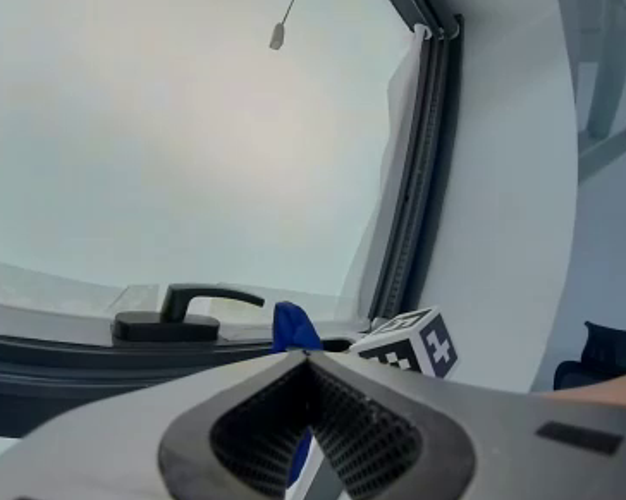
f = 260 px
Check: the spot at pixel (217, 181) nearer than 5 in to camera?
no
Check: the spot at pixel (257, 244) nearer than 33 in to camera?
yes
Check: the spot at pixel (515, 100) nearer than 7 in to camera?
no
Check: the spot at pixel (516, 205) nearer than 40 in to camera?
yes
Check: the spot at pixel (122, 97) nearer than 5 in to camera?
no
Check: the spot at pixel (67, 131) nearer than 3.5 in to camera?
no
